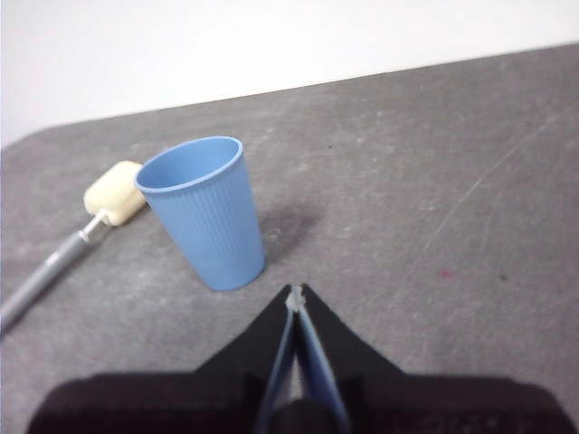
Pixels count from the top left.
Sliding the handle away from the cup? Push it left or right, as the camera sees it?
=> left
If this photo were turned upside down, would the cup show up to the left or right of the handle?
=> left
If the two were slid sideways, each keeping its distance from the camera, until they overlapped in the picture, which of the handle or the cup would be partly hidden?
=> the handle
